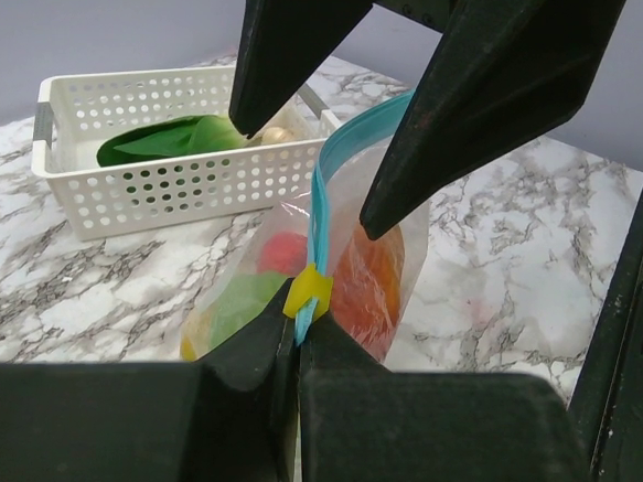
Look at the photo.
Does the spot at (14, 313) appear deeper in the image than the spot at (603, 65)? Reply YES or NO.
NO
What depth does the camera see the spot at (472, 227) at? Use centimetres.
49.5 cm
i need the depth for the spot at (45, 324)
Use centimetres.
34.7 cm
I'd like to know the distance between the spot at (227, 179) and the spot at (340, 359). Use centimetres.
37.1 cm
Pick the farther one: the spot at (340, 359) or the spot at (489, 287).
The spot at (489, 287)
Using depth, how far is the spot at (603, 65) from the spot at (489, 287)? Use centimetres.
43.6 cm
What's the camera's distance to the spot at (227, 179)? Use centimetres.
43.1 cm
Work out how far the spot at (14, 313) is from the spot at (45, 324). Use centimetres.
3.0 cm
